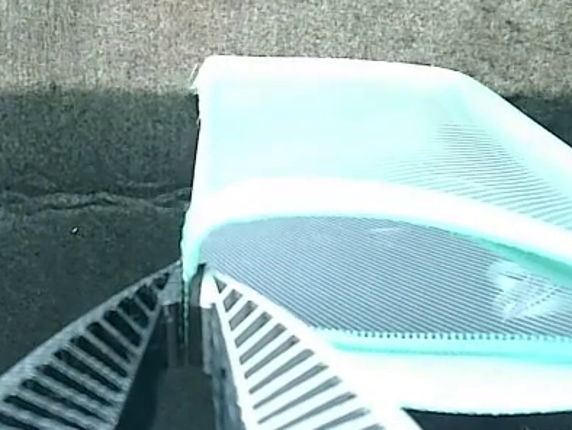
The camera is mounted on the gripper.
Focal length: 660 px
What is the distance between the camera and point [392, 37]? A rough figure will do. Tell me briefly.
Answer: Around 280 millimeters.
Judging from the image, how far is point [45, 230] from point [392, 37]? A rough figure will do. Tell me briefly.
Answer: About 169 millimeters.
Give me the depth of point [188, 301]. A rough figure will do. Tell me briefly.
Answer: About 128 millimeters.
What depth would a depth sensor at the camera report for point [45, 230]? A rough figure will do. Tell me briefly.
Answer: Somewhere near 276 millimeters.
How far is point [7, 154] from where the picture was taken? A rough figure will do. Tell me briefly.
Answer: Estimated at 271 millimeters.
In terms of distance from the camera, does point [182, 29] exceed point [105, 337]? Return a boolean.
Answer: true
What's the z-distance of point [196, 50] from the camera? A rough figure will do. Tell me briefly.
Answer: 279 millimeters, roughly.
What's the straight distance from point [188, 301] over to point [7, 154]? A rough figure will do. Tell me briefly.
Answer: ~178 millimeters
